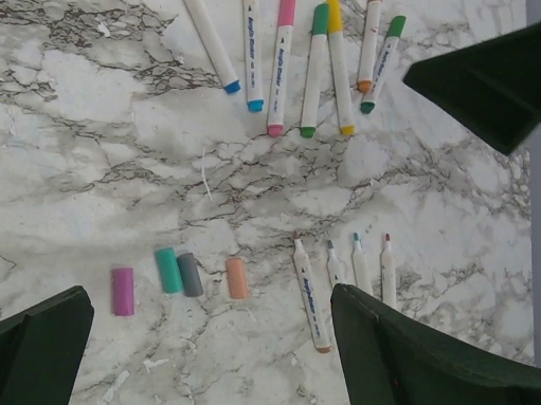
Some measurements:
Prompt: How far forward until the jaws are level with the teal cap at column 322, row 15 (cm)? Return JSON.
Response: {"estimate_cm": 30.7}

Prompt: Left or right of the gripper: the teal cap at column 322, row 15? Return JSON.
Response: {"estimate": "right"}

